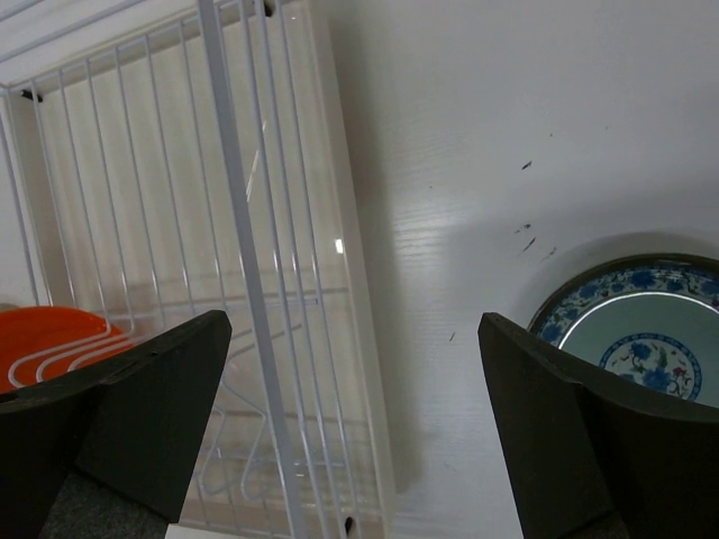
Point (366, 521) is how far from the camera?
317 millimeters
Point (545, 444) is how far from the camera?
94 millimeters
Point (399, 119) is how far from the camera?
294 millimeters
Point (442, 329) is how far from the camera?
304 millimeters
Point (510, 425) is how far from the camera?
116 millimeters
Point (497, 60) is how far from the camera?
268 millimeters
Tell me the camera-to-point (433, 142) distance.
288 millimeters
